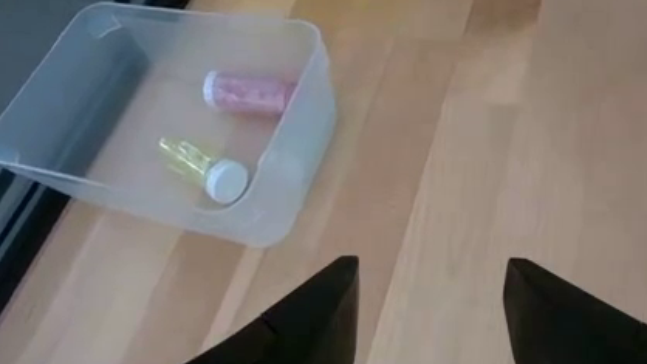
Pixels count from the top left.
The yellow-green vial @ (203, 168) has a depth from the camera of 335 mm.
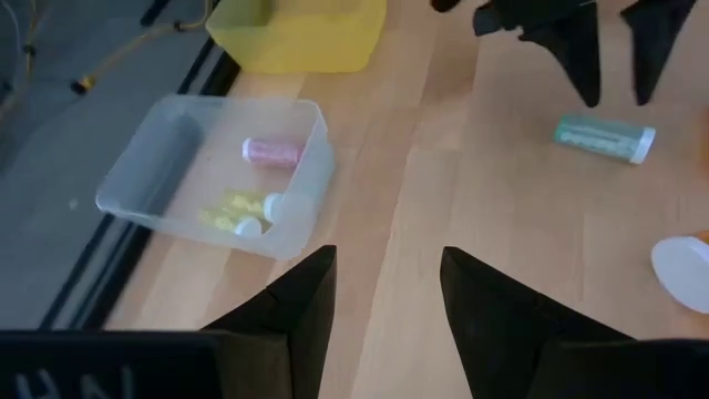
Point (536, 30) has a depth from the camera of 254 mm.
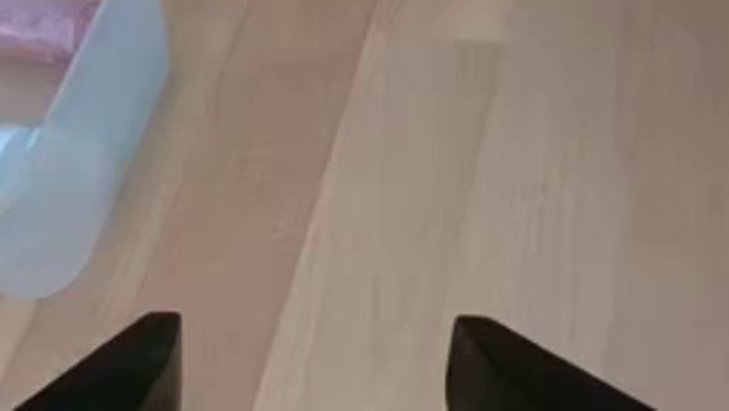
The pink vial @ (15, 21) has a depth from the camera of 327 mm.
